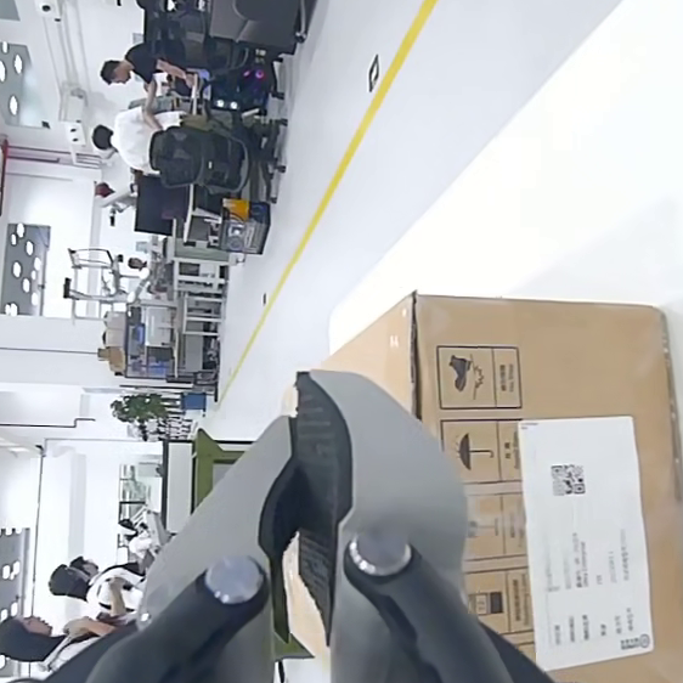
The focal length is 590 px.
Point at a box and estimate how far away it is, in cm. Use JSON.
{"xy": [479, 370], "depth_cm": 30.1}
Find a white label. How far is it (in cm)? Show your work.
Position in the image: (576, 467)
Endpoints: (577, 420), (596, 661)
Size in the image = √((596 − 577)² + (661 − 420)²) = 242 px
Actual size ≈ 12.9 cm
Distance from the camera = focal length × actual size ÷ size in the image = 590 × 12.9 ÷ 242 = 31.5 cm
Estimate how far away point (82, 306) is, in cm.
653.9
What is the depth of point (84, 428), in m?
7.071
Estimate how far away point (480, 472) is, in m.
0.295
